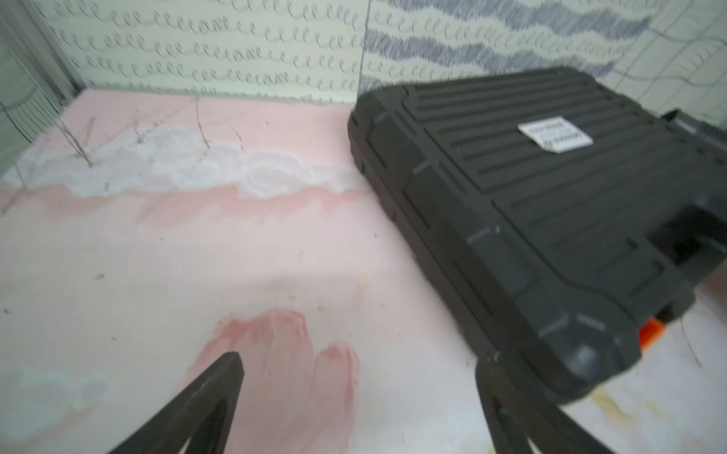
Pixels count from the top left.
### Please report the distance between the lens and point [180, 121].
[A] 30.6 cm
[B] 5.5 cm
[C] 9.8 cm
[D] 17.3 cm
A

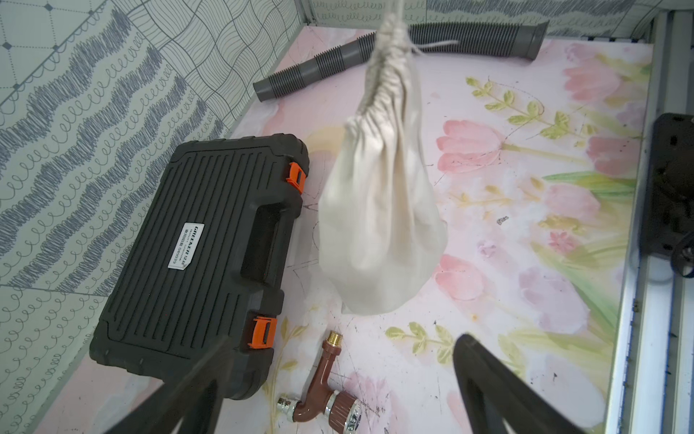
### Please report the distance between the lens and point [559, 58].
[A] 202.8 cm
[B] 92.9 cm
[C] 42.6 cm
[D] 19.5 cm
C

